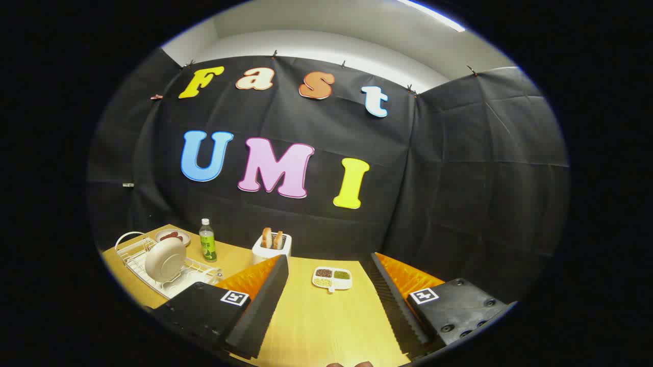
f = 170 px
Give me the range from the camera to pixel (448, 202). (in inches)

Roughly 28.3 inches

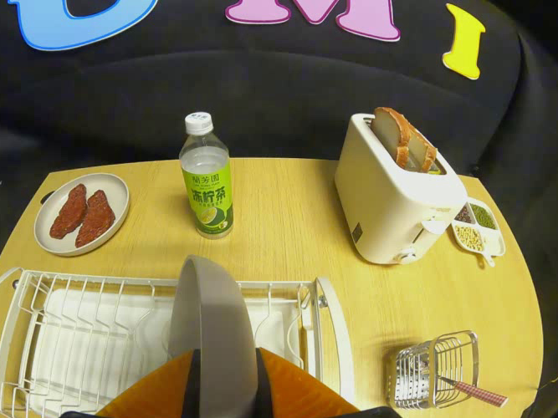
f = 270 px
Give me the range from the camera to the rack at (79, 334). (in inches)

Roughly 9.9 inches

